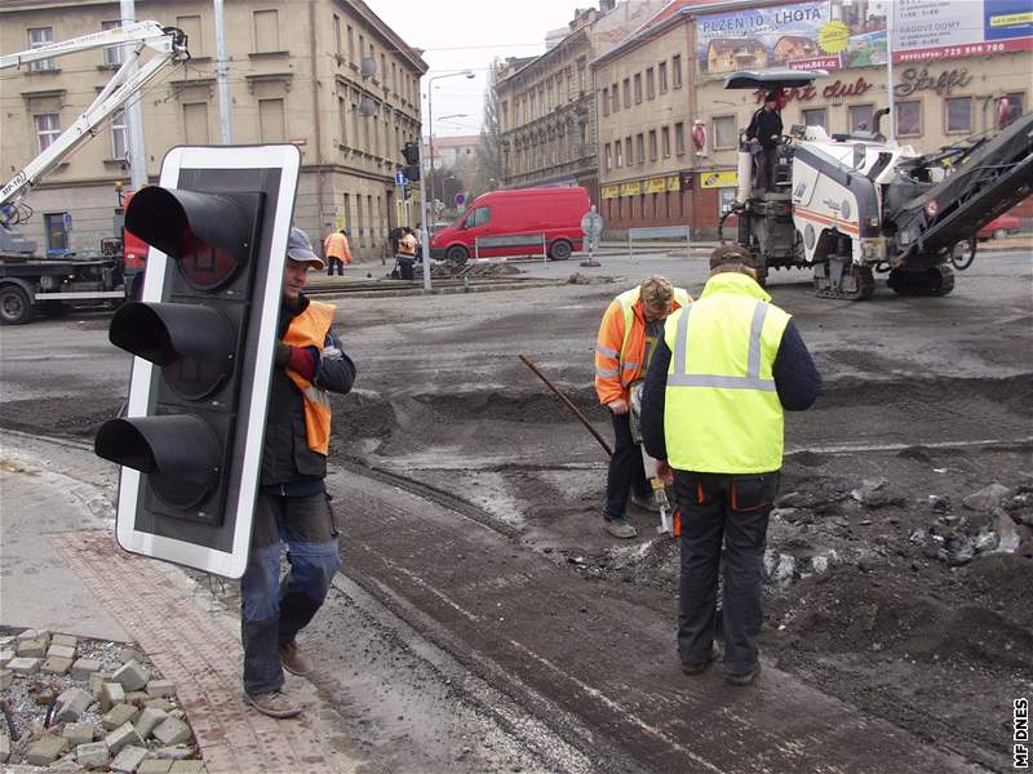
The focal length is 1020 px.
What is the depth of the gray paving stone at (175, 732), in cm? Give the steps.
Opposite edges: (152, 732), (192, 732)
True size ≈ 14.8 cm
Apparent size = 192 − 152 = 40 px
Distance from the camera = focal length × true size / apparent size = 1020 × 14.8 / 40 = 377.4 cm
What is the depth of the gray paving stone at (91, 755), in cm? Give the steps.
Opposite edges: (76, 755), (110, 755)
True size ≈ 12.0 cm
Apparent size = 110 − 76 = 34 px
Distance from the camera = focal length × true size / apparent size = 1020 × 12.0 / 34 = 360.0 cm
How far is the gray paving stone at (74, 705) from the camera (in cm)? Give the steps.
Opposite edges: (56, 700), (92, 700)
True size ≈ 13.8 cm
Apparent size = 92 − 56 = 36 px
Distance from the camera = focal length × true size / apparent size = 1020 × 13.8 / 36 = 391.0 cm
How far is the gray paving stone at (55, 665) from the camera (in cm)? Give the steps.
Opposite edges: (43, 664), (71, 666)
True size ≈ 11.8 cm
Apparent size = √((71 − 43)² + (666 − 664)²) = 28 px
Distance from the camera = focal length × true size / apparent size = 1020 × 11.8 / 28 = 429.9 cm
